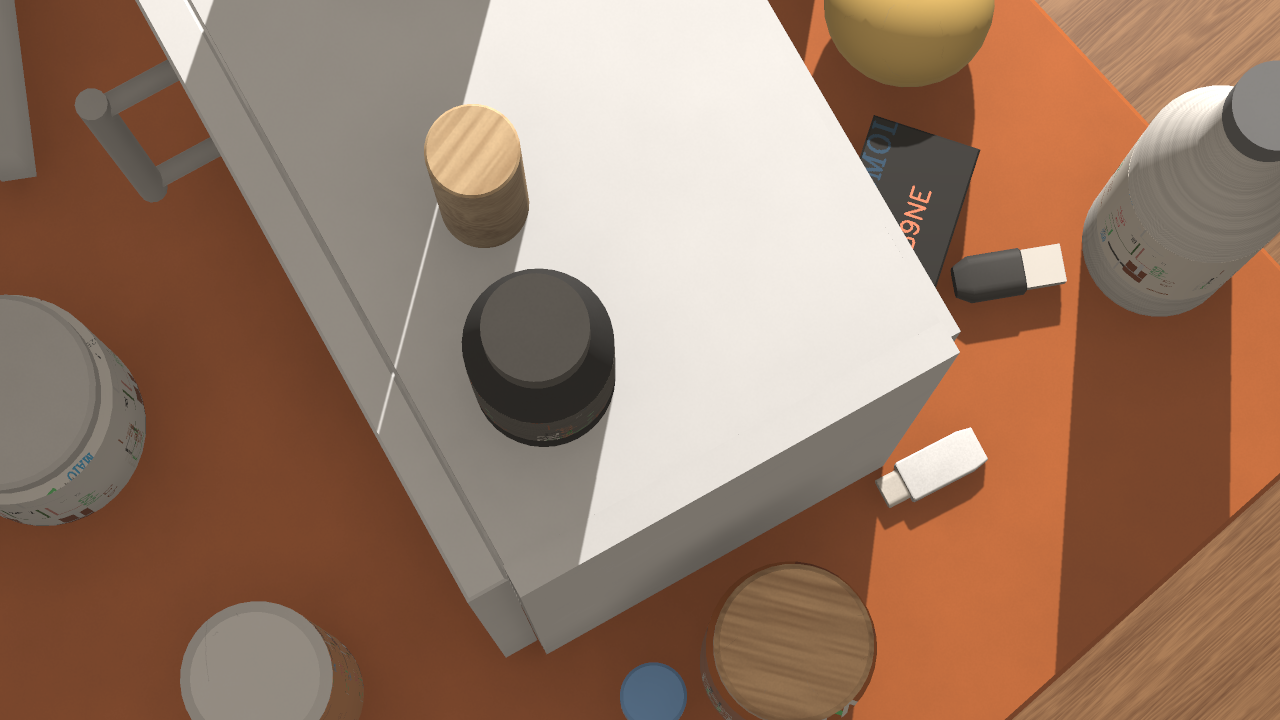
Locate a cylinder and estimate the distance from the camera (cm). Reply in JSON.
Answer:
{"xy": [477, 175], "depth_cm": 85.5}

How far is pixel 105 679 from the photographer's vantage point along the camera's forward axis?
3.907 feet

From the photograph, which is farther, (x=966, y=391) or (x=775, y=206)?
(x=966, y=391)

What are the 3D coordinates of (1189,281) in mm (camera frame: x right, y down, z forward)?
(204, -29, 1137)

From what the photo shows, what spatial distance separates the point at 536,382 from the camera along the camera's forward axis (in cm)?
83.2

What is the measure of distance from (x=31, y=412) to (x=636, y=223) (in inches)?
11.23

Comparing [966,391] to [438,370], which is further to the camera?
[966,391]

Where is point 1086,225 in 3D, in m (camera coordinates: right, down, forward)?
(0.177, -0.053, 1.210)

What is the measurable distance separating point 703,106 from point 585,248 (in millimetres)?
57

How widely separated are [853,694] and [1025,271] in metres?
0.216

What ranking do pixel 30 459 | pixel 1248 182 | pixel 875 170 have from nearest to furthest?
1. pixel 1248 182
2. pixel 30 459
3. pixel 875 170

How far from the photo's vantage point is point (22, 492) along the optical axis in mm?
1115

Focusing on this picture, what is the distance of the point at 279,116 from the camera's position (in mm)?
934

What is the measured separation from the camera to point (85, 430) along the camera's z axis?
1.103 meters

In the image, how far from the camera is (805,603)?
42.32 inches

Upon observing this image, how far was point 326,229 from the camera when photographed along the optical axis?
0.928m

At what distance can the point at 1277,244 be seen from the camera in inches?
74.95

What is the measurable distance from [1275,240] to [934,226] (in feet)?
2.522
